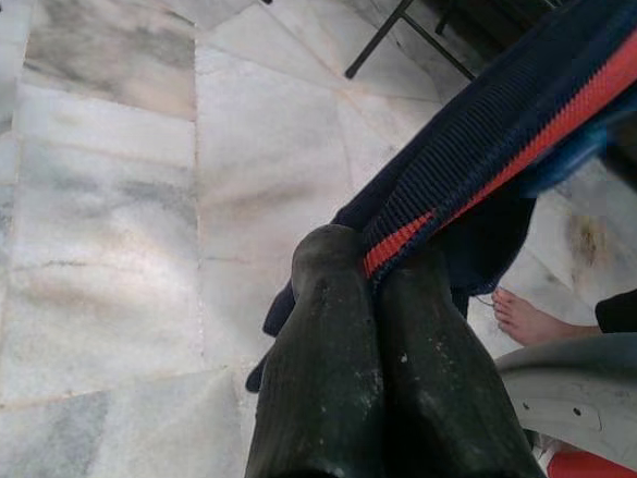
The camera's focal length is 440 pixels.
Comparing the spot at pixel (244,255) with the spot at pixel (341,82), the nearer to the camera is the spot at pixel (244,255).
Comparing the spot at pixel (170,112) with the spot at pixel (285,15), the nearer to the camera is the spot at pixel (170,112).
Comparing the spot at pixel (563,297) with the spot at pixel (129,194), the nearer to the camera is the spot at pixel (129,194).
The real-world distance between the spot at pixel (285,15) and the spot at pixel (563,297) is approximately 0.957 m.
